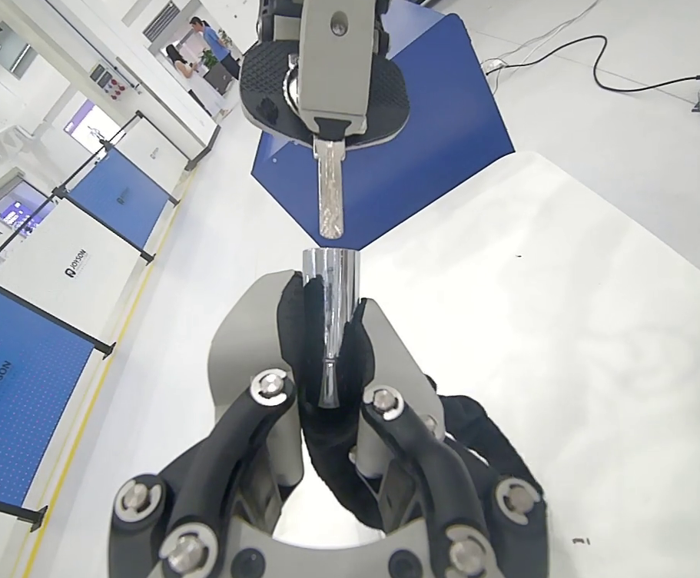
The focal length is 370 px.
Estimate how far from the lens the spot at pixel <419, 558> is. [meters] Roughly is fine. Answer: 0.06
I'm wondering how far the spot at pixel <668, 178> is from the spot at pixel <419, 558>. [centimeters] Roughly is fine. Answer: 145
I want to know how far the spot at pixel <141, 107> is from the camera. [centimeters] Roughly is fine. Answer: 563
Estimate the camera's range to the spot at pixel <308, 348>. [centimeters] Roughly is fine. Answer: 11
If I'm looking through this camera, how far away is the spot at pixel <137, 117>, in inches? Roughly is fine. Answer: 221
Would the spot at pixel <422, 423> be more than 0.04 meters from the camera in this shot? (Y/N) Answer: Y.
